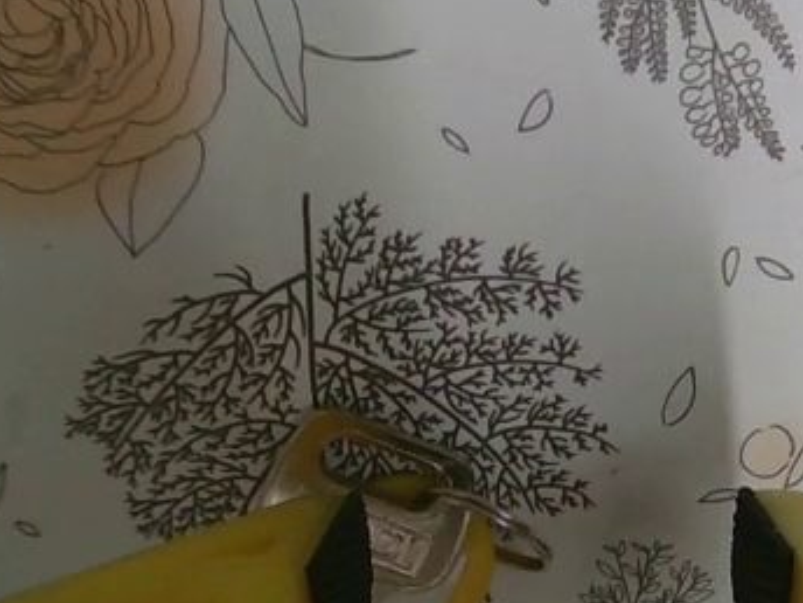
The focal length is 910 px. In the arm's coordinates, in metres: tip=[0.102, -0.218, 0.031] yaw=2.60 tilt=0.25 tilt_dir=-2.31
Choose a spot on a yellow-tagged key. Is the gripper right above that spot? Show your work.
Yellow-tagged key: at (405, 534)
Spot straight below the gripper: (543, 442)
Gap right in the image ≈ -0.018 m
Gap up in the image ≈ -0.011 m
Image right, in the arm's axes = (cos(yaw), sin(yaw)) = (cos(2.60), sin(2.60)) = (-0.857, 0.516)
Image up, in the arm's axes = (-sin(yaw), cos(yaw)) = (-0.516, -0.857)
Move = gap right × image right + gap up × image up = -0.018 × (-0.857, 0.516) + (-0.011) × (-0.516, -0.857) = (0.021, 0.000) m
Goal = tip + move = (0.102, -0.218) + (0.021, 0.000) = (0.123, -0.218) m
Distance to move = √(0.021² + 0.000²) = 0.021 m
Lined up (within 0.02 m)? 0.021 ≥ 0.02, so no
